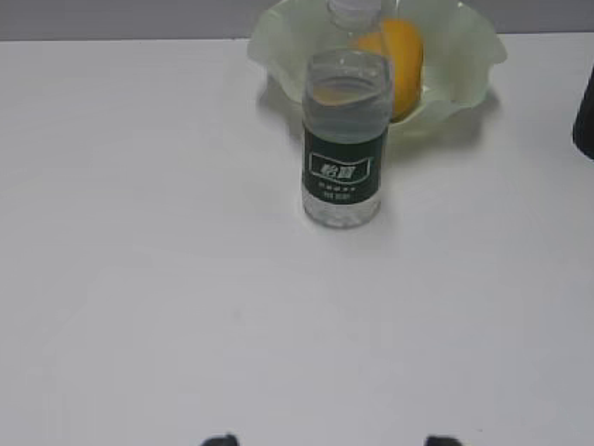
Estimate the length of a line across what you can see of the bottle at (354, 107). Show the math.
True size ≈ 5.6 cm
Endpoints: (303, 107), (391, 108)
Size in the image = √((391 − 303)² + (108 − 107)²) = 88 px
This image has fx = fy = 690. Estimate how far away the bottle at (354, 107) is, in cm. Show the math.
Depth = focal length × true size ÷ size in the image = 690 × 5.6 ÷ 88 = 43.9 cm
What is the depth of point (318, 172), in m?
0.475
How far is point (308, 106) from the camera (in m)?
0.447
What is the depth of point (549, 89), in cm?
63.5
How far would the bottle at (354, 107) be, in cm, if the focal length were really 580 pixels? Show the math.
Depth = focal length × true size ÷ size in the image = 580 × 5.6 ÷ 88 = 36.9 cm
